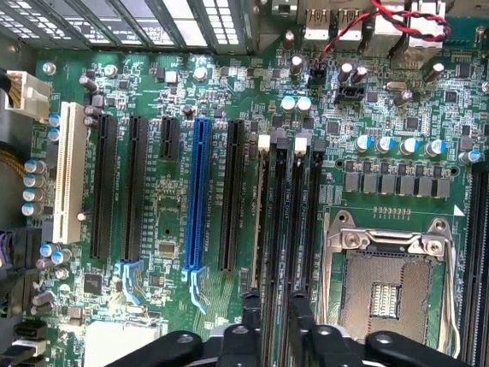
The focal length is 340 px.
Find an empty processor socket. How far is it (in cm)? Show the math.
Location: (389, 290)
Opposite edges: (344, 295), (426, 301)
Apparent size = √((426 − 344)² + (301 − 295)²) = 82 px
Actual size ≈ 4.8 cm
Depth = focal length × actual size ÷ apparent size = 340 × 4.8 ÷ 82 = 19.9 cm
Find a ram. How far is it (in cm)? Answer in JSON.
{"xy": [260, 221], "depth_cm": 20.5}
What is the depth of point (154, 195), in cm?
21.4
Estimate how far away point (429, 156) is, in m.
0.20
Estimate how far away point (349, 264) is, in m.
0.20
